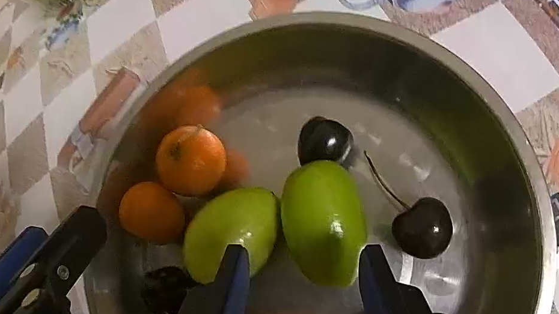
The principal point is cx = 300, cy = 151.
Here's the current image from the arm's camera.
Question: x, y, z in centimetres of the green mango relative to the camera (x right, y down, z forward)?
Answer: (-2.9, 3.2, 15.9)

Question: Express the location of the green apple relative to the camera as a 3D vector in centimetres, with the axes being x right, y down, z forward.
Answer: (1.0, 2.5, 14.7)

